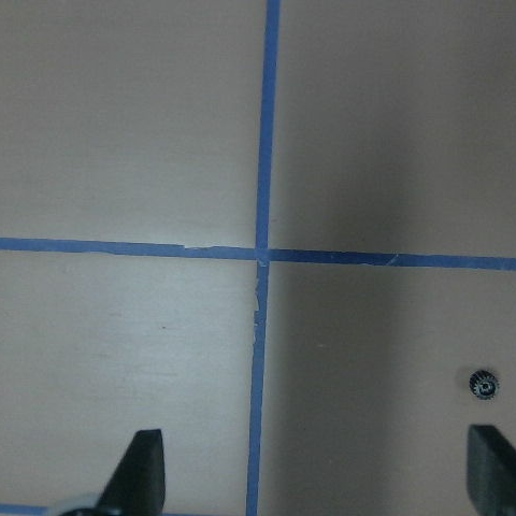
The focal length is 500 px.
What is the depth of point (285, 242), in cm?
37.8
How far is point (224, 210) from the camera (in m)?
0.375
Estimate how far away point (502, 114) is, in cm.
35.9
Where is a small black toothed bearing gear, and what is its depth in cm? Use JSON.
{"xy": [484, 384], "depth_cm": 39.0}
